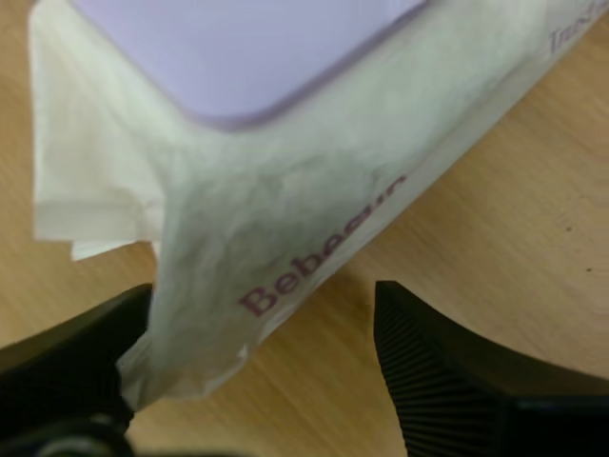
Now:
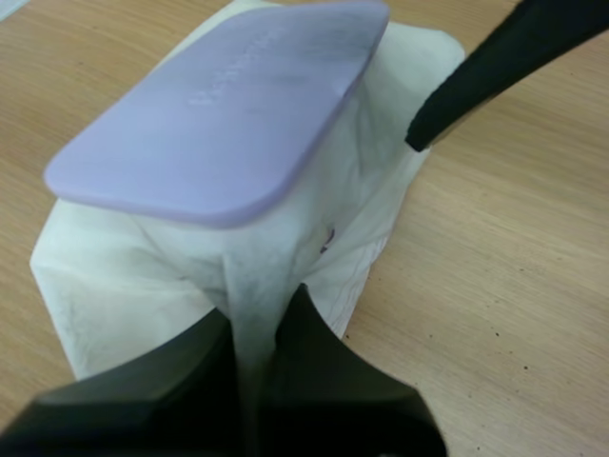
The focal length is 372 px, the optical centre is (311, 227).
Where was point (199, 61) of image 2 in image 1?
out of view
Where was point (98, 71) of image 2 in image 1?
out of view
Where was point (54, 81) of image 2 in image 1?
out of view
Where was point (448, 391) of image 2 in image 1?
[515, 253]
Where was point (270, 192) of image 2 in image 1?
moved
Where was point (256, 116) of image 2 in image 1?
out of view
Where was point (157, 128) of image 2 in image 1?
out of view
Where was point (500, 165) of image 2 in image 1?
out of view
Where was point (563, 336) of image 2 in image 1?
out of view
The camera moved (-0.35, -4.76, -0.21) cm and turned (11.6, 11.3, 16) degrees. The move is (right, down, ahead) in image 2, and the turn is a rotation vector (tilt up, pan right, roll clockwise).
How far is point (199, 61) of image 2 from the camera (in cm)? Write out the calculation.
Match in image 1: out of view, so can't triangulate
Depth ≈ 11.6 cm
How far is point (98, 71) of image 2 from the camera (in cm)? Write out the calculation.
Match in image 1: out of view, so can't triangulate
Depth ≈ 23.3 cm
